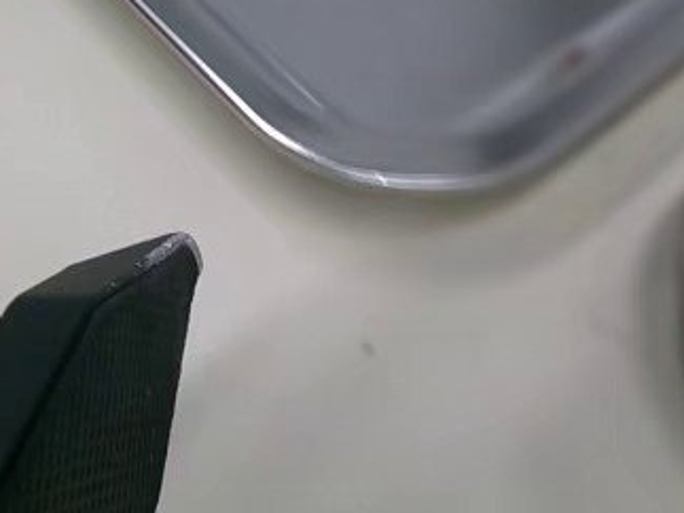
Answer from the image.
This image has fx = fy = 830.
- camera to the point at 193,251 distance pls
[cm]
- 10.5 cm.
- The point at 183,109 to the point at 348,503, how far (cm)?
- 10.0 cm
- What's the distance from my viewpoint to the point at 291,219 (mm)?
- 185 mm, roughly.
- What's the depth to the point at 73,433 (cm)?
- Maybe 6.9 cm.
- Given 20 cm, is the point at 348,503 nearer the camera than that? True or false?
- true
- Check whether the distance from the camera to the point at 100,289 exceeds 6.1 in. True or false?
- false
